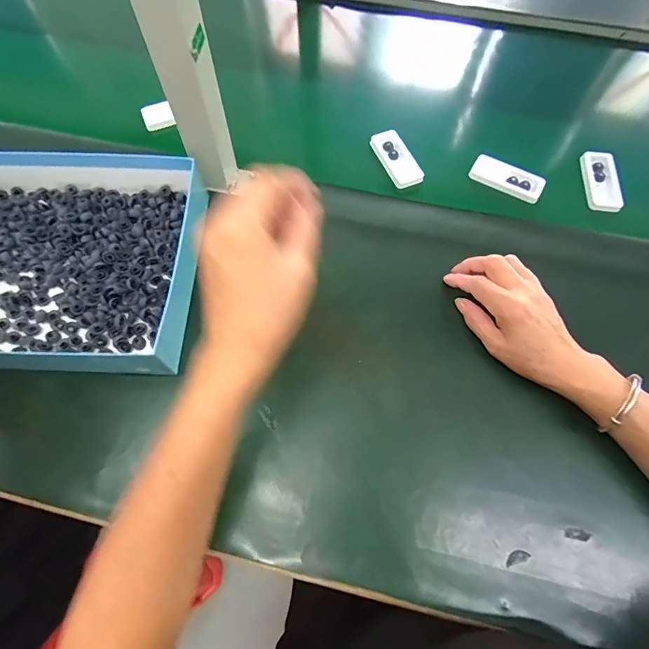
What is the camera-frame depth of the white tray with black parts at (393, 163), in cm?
50.7
